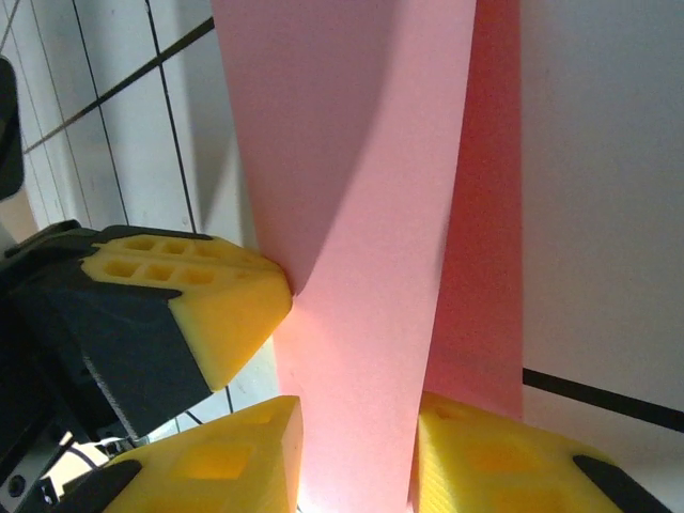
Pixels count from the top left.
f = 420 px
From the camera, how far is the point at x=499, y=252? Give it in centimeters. 8.8 cm.
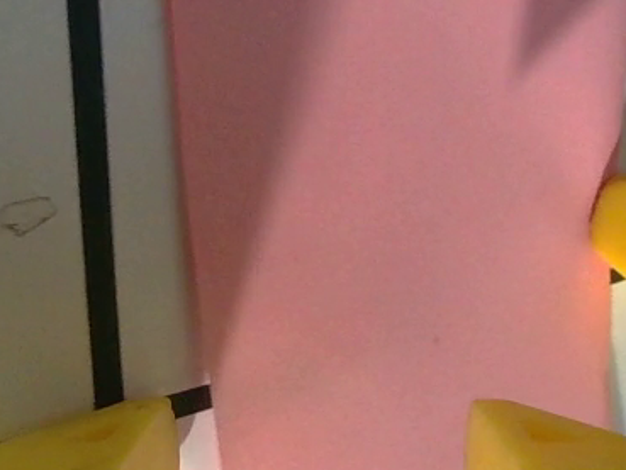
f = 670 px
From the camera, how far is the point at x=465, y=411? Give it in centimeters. 13.2 cm.
